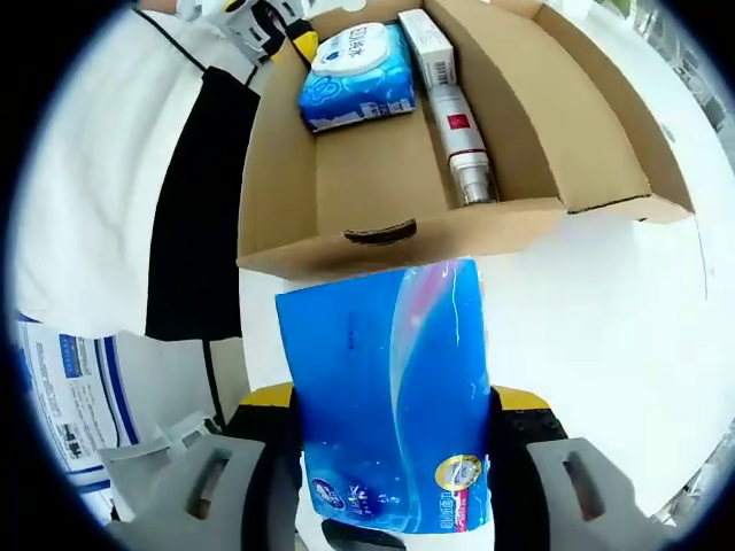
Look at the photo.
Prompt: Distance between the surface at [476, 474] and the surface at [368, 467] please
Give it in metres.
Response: About 0.044 m

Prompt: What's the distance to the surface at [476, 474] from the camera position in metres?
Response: About 0.069 m

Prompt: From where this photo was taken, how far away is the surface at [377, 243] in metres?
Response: About 0.104 m

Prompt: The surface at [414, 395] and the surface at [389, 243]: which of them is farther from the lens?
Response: The surface at [389, 243]

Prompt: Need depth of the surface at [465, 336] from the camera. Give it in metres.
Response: About 0.082 m

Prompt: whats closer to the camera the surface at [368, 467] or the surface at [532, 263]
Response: The surface at [368, 467]

